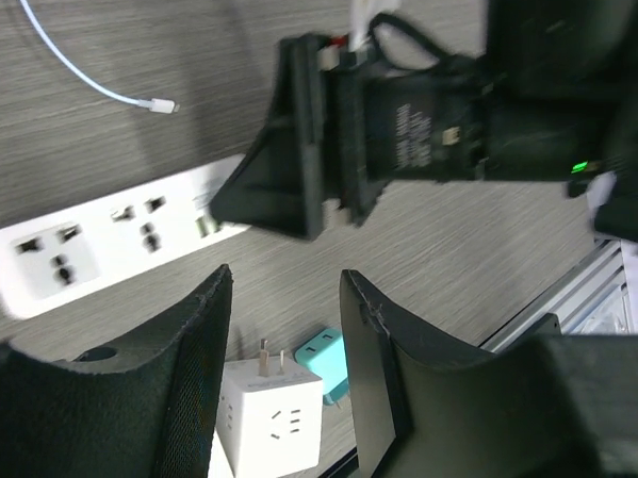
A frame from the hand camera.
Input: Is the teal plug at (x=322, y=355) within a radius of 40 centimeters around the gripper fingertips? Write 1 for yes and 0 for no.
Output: 1
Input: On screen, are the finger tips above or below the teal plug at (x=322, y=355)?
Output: above
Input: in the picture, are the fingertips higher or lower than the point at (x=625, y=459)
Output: higher
